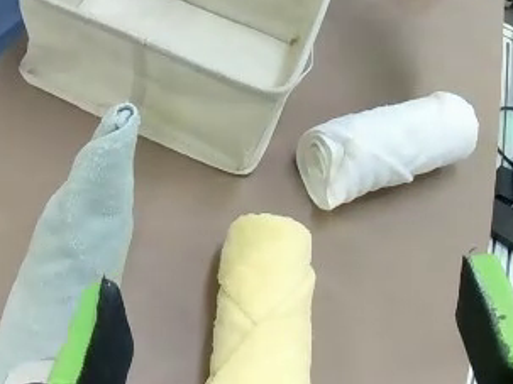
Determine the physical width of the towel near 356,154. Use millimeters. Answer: 84 mm
